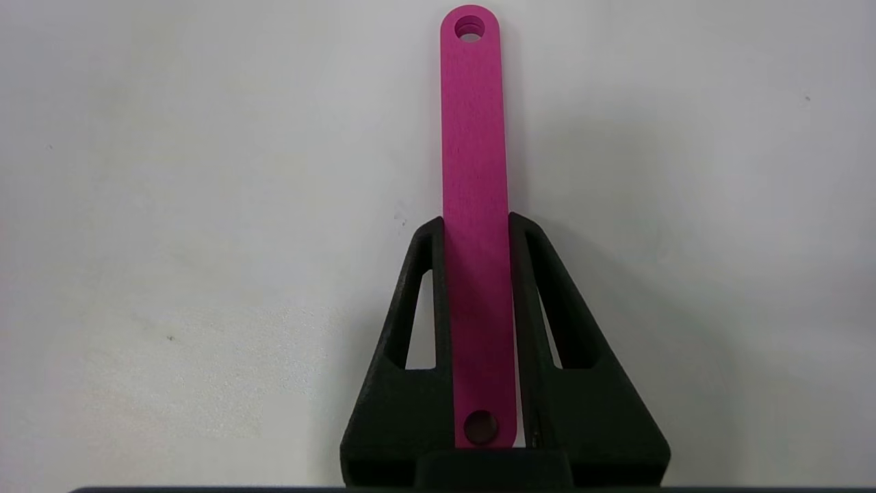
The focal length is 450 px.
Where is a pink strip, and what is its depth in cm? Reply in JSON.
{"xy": [473, 114], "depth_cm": 12.4}
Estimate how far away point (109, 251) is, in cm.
13.4
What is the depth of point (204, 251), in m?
0.132
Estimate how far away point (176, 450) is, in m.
0.122
